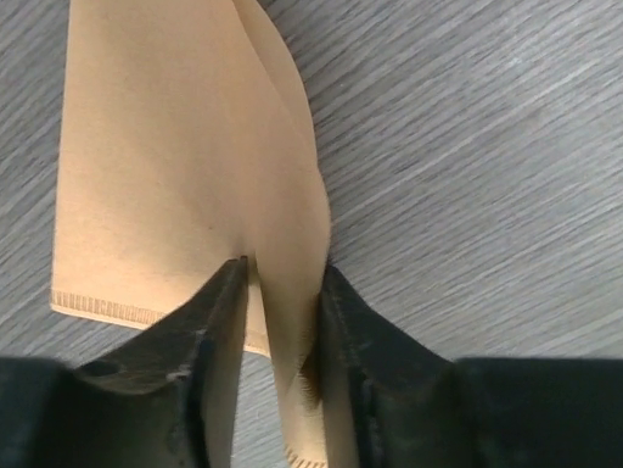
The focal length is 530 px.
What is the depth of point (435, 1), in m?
0.118
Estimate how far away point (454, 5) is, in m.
0.118
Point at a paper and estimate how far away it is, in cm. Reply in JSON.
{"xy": [282, 282], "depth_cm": 13.8}
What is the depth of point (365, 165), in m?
0.137
